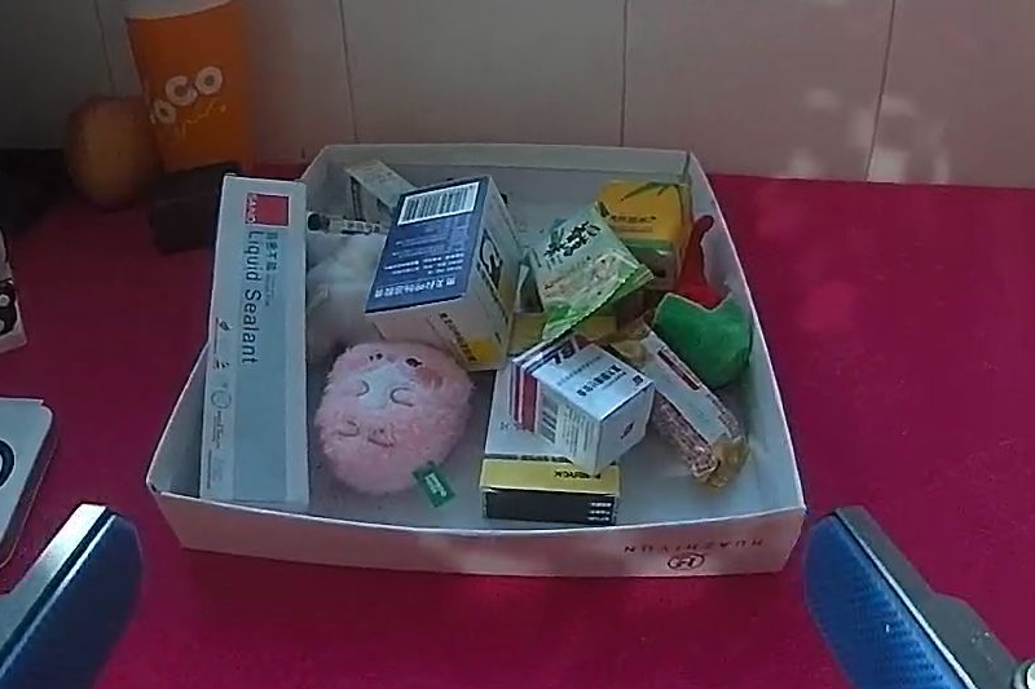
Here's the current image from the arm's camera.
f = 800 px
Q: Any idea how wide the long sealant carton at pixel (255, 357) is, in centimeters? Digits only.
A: 4.4
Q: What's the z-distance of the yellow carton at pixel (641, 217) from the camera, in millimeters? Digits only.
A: 396
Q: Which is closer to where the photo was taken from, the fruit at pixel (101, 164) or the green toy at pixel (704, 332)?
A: green toy
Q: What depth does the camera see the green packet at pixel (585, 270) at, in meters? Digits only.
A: 0.340
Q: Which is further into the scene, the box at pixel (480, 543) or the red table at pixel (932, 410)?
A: red table
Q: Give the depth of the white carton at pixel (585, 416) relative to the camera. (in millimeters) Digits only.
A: 296
